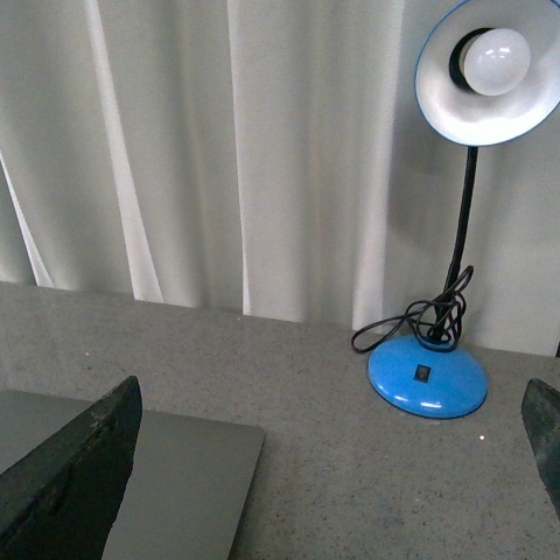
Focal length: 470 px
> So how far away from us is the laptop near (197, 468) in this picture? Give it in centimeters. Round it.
43 cm.
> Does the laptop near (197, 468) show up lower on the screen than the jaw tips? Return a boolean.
True.
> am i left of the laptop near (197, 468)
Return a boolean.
False
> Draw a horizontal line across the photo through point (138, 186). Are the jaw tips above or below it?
Below.
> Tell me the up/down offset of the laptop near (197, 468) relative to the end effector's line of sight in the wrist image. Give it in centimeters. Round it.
Down by 30 cm.
